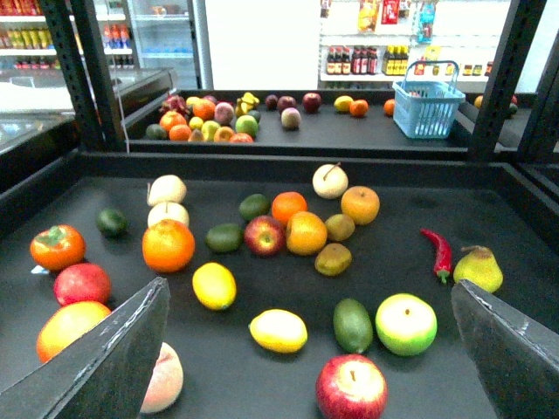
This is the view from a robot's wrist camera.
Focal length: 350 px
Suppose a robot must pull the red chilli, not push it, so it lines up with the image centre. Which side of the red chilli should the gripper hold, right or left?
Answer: Left
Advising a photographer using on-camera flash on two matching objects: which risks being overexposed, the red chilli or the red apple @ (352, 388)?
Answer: The red apple
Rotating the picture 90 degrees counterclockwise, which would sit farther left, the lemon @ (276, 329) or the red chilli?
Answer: The red chilli
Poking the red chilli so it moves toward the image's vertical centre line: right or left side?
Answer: Right
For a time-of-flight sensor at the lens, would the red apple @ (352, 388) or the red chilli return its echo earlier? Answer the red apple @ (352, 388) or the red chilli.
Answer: The red apple
